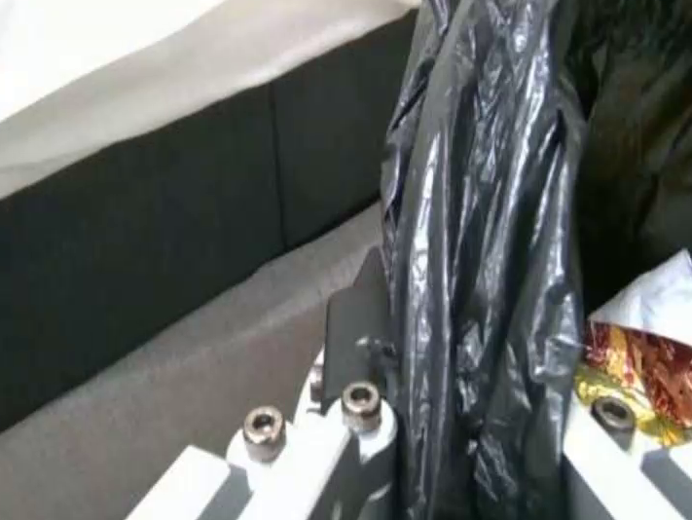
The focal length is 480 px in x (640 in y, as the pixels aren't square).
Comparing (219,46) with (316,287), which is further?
(316,287)

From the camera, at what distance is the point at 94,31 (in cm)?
17.8

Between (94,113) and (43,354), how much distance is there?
131mm

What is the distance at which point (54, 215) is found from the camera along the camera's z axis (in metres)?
0.25

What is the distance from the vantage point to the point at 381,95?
379 millimetres

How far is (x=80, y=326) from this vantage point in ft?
0.95

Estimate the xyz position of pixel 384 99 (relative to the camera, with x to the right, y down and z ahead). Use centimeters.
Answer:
(3.1, -9.5, 38.3)

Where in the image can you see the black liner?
(482, 320)

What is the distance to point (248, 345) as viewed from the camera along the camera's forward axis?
1.169 ft

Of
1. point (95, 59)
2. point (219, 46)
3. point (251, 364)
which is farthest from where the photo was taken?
point (251, 364)

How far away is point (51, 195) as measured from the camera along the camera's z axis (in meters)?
0.24

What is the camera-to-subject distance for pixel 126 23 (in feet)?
0.61

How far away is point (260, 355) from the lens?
1.202ft

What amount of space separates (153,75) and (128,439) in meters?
0.20

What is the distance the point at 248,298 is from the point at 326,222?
83mm

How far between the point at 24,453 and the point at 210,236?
0.16m

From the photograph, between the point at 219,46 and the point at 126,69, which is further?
the point at 219,46

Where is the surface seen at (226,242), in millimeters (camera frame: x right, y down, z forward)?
(-86, -9, 341)
